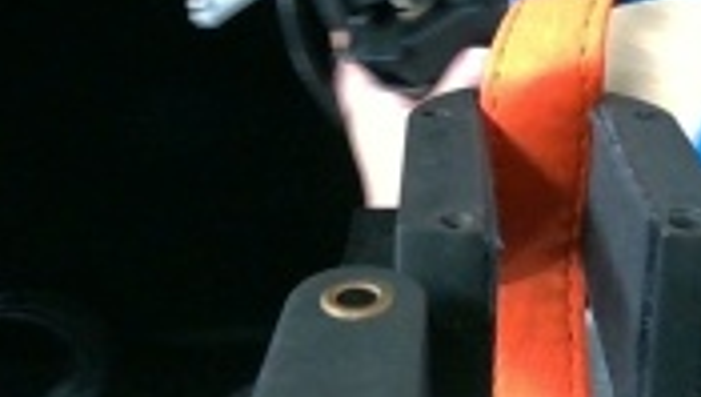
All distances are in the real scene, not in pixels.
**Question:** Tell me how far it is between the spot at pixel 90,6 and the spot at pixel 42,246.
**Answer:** roughly 13.4 inches

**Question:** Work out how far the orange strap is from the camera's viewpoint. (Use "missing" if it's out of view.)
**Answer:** roughly 4.5 inches

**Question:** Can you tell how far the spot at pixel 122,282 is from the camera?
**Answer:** roughly 51.1 inches

